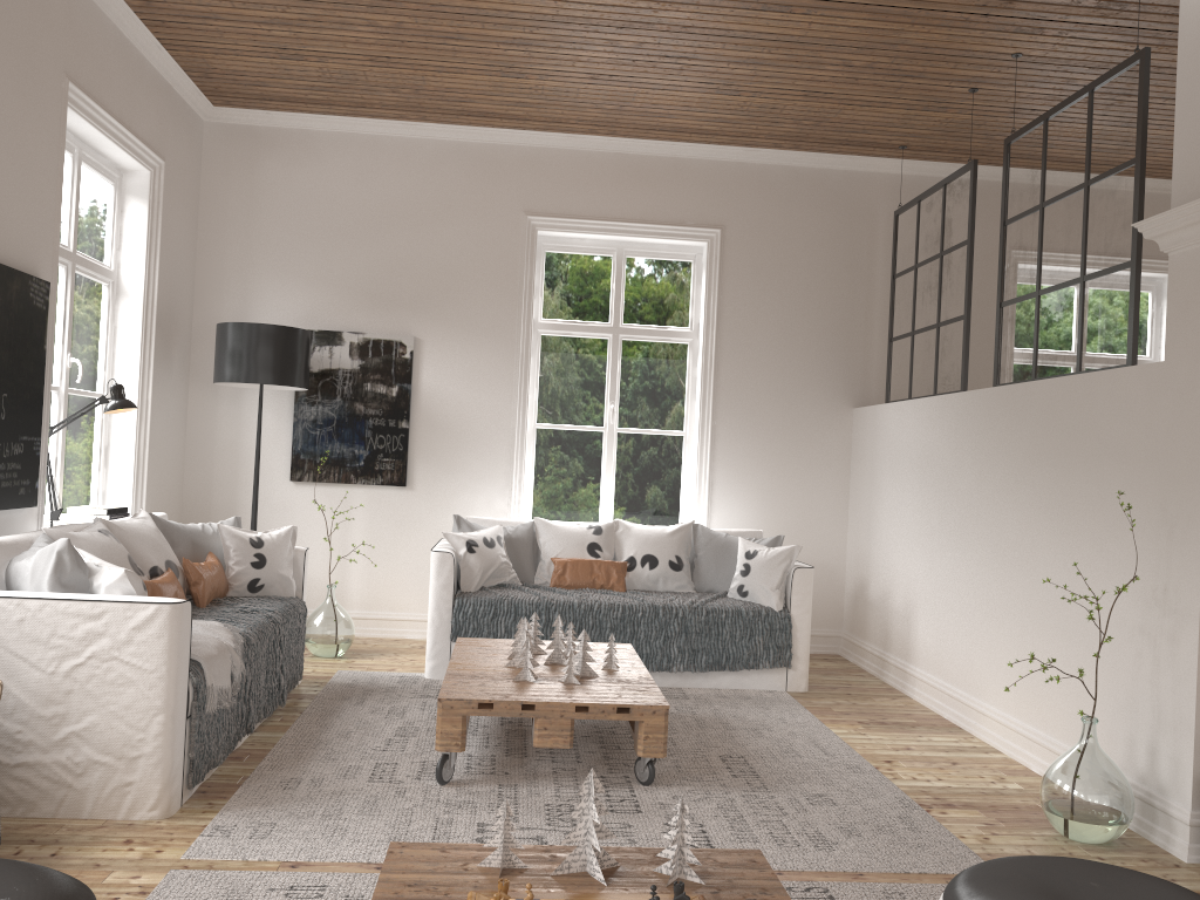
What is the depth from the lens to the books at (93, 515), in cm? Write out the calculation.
Opposite edges: (60, 518), (127, 512)
Actual size across the line of sight ≈ 32.8 cm
Size in pixels = √((127 - 60)² + (518 - 512)²) = 67 px
Focal length ≈ 1040 px
Distance from the camera = focal length · actual size / size in pixels = 1040 · 32.8 / 67 = 509.1 cm
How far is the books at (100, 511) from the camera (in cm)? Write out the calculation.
Opposite edges: (62, 513), (129, 513)
Actual size across the line of sight ≈ 32.1 cm
Size in pixels = 129 - 62 = 67 px
Distance from the camera = focal length · actual size / size in pixels = 1040 · 32.1 / 67 = 498.3 cm
